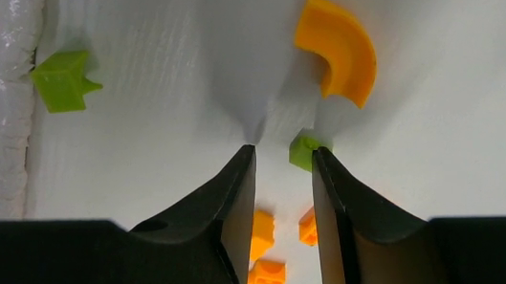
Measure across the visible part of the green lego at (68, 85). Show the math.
Physical size ≈ 2.2 cm
Endpoints: (55, 53), (78, 110)
Apparent size = √((78 - 55)² + (110 - 53)²) = 61 px
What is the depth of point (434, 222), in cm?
3.5
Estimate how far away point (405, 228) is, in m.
0.071
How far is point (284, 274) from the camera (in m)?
0.198
